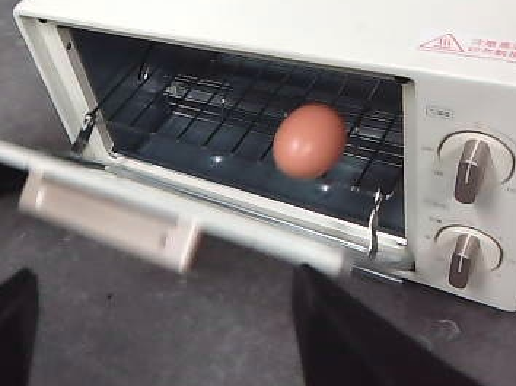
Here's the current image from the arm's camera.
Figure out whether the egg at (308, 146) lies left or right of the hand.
Right.
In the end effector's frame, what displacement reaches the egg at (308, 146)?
Right: 97 millimetres, down: 97 millimetres, forward: 301 millimetres.
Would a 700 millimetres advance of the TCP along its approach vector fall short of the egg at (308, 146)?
No.
